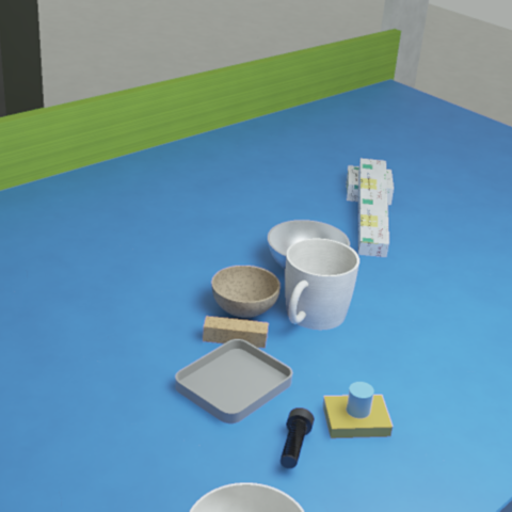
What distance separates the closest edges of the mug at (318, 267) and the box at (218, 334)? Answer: 0.028 m
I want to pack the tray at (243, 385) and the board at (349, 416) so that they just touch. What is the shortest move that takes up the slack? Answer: 0.051 m
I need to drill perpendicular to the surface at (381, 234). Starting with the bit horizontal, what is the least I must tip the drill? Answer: 80°
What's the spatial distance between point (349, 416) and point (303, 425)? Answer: 0.062 m
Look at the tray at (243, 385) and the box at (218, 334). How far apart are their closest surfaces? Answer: 0.007 m
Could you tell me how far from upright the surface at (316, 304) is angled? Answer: 5°
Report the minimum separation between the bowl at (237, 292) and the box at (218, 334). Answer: 0.019 m
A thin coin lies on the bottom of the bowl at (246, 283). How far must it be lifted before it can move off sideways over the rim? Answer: 0.040 m
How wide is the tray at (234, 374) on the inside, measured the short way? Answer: 0.098 m
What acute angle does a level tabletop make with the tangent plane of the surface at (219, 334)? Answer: 90°
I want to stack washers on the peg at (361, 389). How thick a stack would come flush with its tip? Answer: 0.032 m
